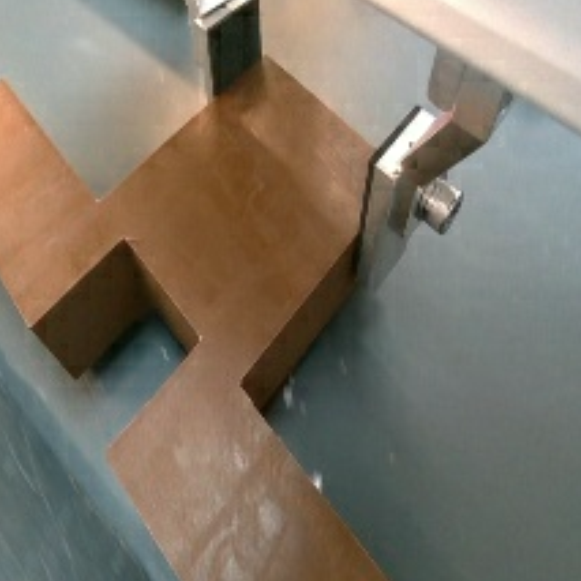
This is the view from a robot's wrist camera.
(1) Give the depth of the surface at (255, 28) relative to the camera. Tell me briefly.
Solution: The depth of the surface at (255, 28) is 15.0 cm.
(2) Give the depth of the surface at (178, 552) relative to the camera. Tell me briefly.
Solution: The depth of the surface at (178, 552) is 9.5 cm.
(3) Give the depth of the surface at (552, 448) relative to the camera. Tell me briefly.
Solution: The depth of the surface at (552, 448) is 13.7 cm.
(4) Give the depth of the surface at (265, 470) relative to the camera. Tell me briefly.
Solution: The depth of the surface at (265, 470) is 10.2 cm.
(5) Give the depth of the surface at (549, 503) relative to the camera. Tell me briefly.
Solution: The depth of the surface at (549, 503) is 13.1 cm.
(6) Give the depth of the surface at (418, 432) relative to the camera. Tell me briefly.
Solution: The depth of the surface at (418, 432) is 13.9 cm.
